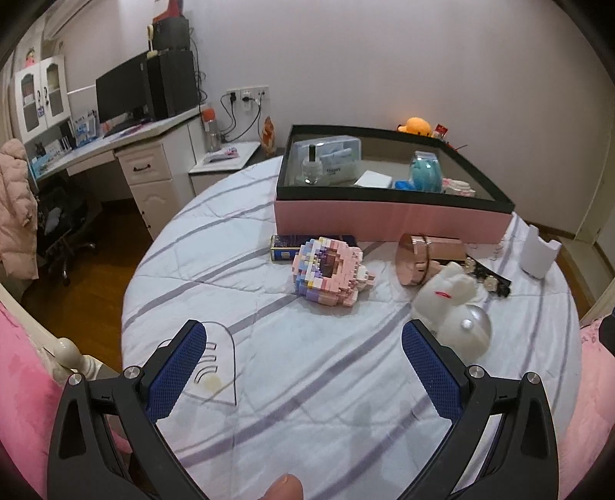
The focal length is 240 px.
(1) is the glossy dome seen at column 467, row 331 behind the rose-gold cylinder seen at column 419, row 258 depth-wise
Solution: no
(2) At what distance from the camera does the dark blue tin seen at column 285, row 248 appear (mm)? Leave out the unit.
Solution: 209
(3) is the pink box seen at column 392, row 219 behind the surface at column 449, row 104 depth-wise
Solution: no
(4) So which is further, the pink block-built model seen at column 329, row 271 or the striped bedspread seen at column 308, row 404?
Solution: pink block-built model
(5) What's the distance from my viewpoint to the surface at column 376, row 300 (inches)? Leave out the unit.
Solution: 7.1
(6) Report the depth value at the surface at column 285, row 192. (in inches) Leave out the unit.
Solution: 7.9
